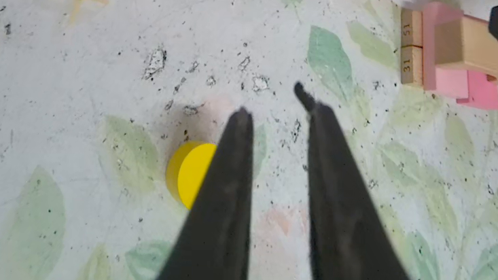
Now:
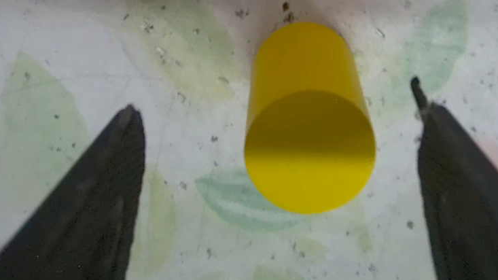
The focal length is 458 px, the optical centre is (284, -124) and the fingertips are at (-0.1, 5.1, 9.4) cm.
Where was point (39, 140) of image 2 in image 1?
[33, 230]
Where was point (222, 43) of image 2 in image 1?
[152, 154]
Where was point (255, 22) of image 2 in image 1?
[169, 142]
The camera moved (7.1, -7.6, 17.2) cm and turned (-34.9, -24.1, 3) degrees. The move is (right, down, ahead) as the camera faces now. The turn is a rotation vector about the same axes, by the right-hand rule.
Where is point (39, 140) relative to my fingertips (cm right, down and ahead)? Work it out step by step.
Same point in image 1: (33, 230)
Lens distortion: small
Corrected for the turn = (33, 230) rotated by (34.9, 24.1, -3) degrees = (283, -114)
Shift in y = -114 - 140 = -254 px
Pixels from centre = -114 - (-124) = 10 px
Depth = (focal length * move down - pixels from centre * move ahead) / shift = (458 * (-7.6) - 10 * 17.2) / (-254) = (-3480.8 - 172) / (-254) = -3652.8 / (-254) = 14.4 cm
Right of the camera: about -7.7 cm
Down from the camera: about 7.8 cm
From the fingertips = (right, down, depth) - fingertips = (-7.7, 7.8, 14.4) - (-0.1, 5.1, 9.4) = (-7.6, 2.7, 5.0) cm
Between the fingers? no
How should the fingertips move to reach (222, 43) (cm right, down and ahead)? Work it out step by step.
Same point in image 1: (152, 154)
Lens distortion: small, but non-square pixels can throw off triangulation
Estimated depth: about 13.2 cm
Right of the camera: about -1.8 cm
Down from the camera: about 4.5 cm
From the fingertips = (right, down, depth) - fingertips = (-1.8, 4.5, 13.2) - (-0.1, 5.1, 9.4) = (-1.7, -0.6, 3.8) cm
Between the fingers? no
